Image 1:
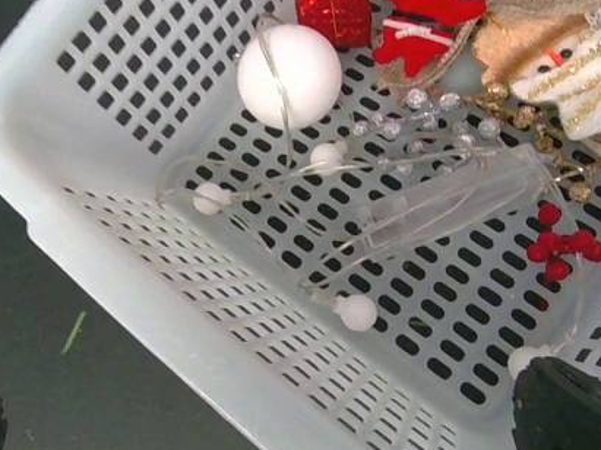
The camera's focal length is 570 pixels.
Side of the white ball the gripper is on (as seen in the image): left
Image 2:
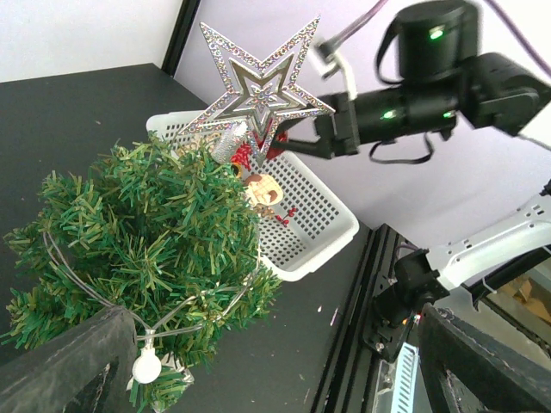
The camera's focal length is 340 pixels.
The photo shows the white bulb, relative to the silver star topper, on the left.
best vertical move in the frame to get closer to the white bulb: down
